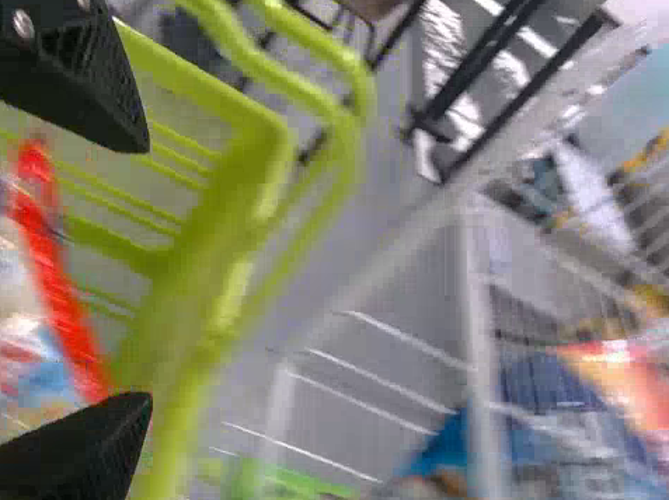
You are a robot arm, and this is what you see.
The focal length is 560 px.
From where this photo was taken, how far away is the point at x=68, y=430? No need to be exact. Tell me briefly.
=> About 13 cm.
What's the distance to the point at x=424, y=458 from the camera position? No need to be exact. Tell me briefly.
=> 46 cm or so.
Depth of the point at x=56, y=462 from the viewer? No need to be exact. Tell me briefly.
=> Depth: 12 cm.
checking depth order, the point at x=662, y=35 or the point at x=432, y=114 nearer the camera? Tell me briefly.
=> The nearer one is the point at x=662, y=35.
How far do you reckon the point at x=662, y=35 is from the point at x=591, y=440? No need to be exact. Tell me briefly.
=> Somewhere around 26 cm.
